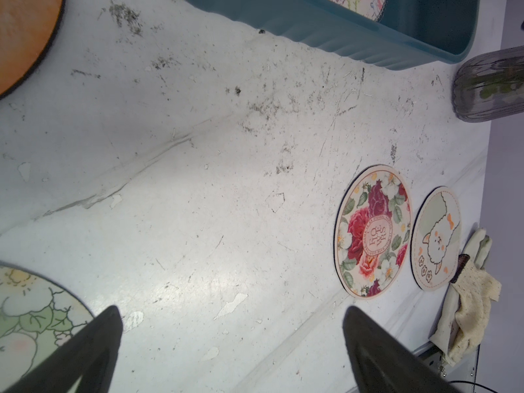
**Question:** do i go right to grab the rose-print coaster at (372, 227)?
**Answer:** Yes

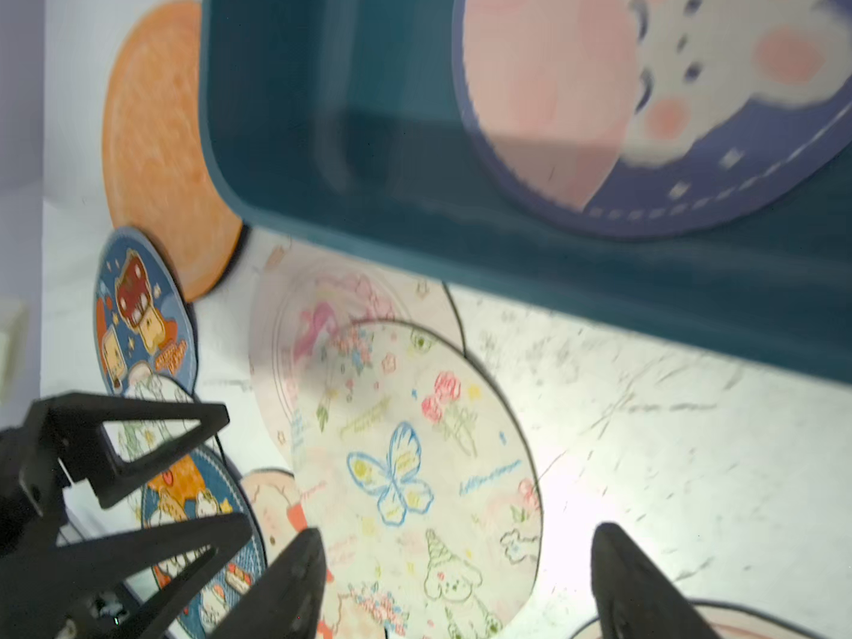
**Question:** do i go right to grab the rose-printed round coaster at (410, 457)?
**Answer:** No

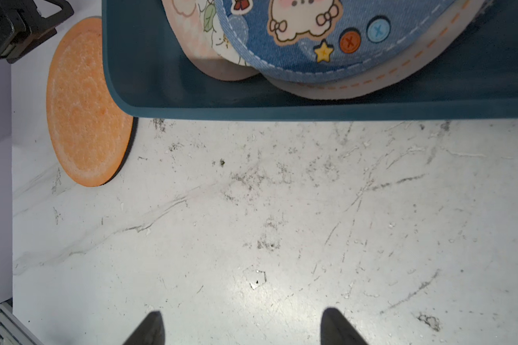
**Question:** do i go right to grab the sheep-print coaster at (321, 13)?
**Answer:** Yes

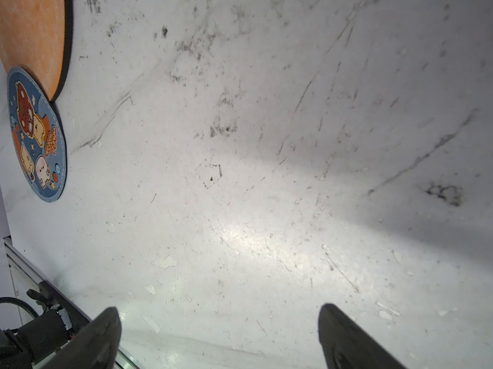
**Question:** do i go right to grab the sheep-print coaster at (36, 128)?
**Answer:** No

